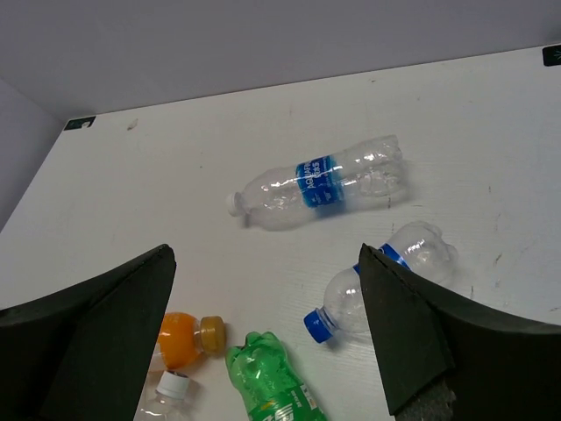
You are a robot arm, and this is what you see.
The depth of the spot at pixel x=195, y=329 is 39 centimeters.
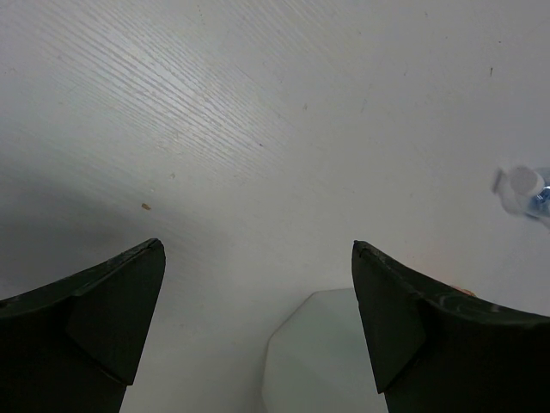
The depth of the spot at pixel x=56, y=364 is 7 centimeters.
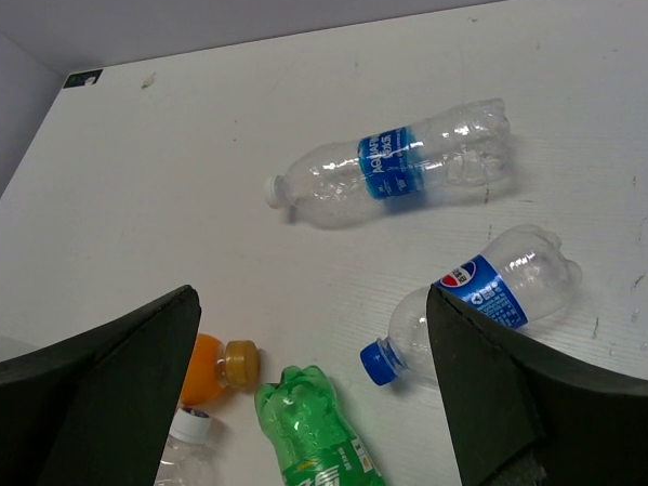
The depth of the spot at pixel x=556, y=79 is 37 centimeters.
